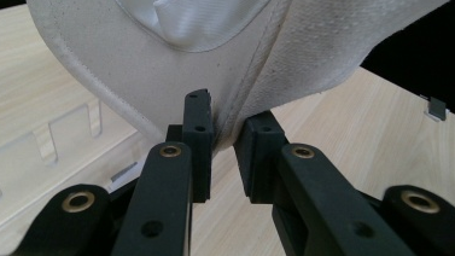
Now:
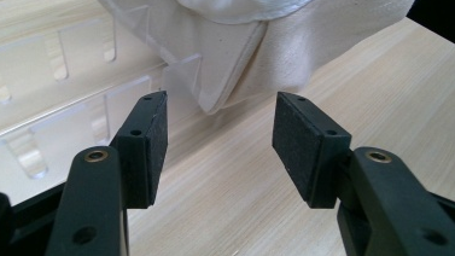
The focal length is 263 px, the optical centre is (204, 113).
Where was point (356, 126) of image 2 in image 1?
hidden
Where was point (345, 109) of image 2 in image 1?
hidden
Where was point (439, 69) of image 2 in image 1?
[373, 104]
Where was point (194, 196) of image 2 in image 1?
out of view
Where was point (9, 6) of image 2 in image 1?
out of view
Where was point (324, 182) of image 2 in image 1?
on the gripper
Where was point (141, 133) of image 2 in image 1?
on the gripper
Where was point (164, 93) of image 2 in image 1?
on the gripper
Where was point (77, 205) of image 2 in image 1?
on the gripper
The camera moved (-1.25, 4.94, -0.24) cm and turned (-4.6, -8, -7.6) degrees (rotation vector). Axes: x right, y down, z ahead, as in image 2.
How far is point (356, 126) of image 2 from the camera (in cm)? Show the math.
Same point in image 1: hidden, so can't triangulate
Estimated depth: about 24.8 cm
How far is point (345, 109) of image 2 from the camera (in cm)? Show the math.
Same point in image 1: hidden, so can't triangulate
Estimated depth: about 25.9 cm
